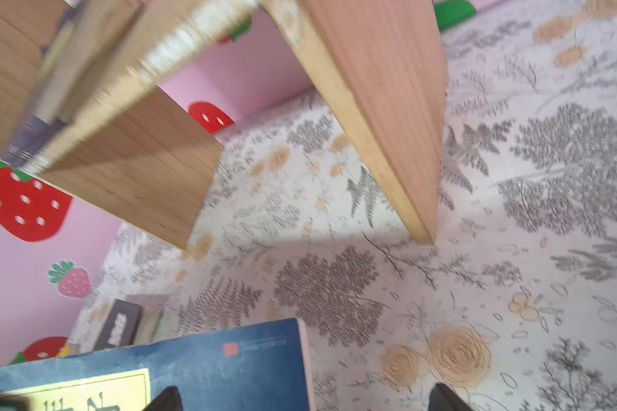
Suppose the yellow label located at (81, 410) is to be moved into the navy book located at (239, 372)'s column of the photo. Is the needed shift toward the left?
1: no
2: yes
1: no
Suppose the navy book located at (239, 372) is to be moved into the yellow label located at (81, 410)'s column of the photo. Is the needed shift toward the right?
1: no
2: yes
1: no
